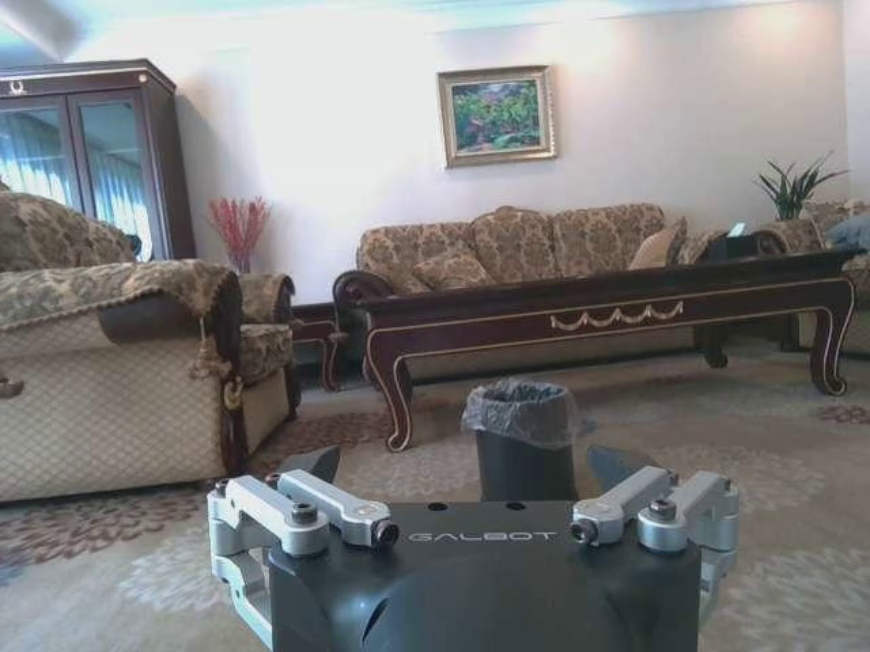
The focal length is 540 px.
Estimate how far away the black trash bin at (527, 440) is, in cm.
119.8
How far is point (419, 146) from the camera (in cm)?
383.6
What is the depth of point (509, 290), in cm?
177.5
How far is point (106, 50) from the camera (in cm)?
363.4
